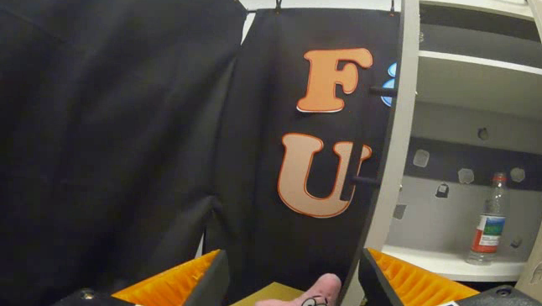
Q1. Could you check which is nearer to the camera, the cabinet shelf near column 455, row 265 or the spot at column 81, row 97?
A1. the cabinet shelf near column 455, row 265

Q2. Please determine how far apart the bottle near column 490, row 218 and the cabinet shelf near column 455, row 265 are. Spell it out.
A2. thirteen centimetres

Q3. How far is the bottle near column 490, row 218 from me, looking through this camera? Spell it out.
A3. thirty-nine centimetres

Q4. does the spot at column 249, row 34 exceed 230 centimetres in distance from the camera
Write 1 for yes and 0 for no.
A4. 0

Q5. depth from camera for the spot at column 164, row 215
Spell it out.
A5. seventy-eight centimetres

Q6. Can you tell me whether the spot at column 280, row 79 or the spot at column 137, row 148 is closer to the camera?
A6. the spot at column 137, row 148

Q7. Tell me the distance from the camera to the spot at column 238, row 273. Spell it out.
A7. one hundred one centimetres

